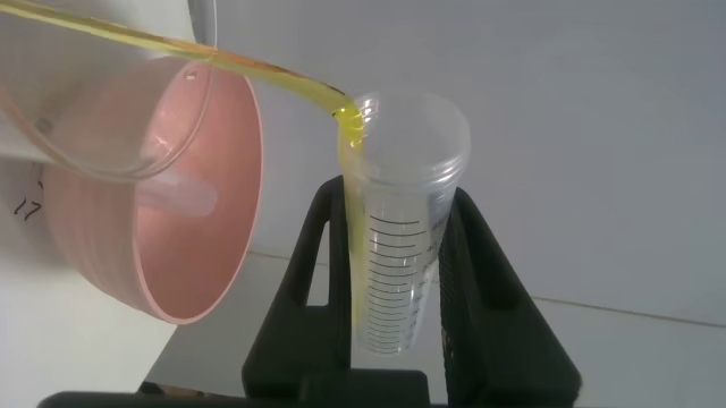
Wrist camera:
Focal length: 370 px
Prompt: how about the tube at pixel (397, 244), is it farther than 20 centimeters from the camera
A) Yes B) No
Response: B

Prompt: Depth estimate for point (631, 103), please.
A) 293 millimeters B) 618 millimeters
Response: A

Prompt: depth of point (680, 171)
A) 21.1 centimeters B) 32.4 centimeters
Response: B

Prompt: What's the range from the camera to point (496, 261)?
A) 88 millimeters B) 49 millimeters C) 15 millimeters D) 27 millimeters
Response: A

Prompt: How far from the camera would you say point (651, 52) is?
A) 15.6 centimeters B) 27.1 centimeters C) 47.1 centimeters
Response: B

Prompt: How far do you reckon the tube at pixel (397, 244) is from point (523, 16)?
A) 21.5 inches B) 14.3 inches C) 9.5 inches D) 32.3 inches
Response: C

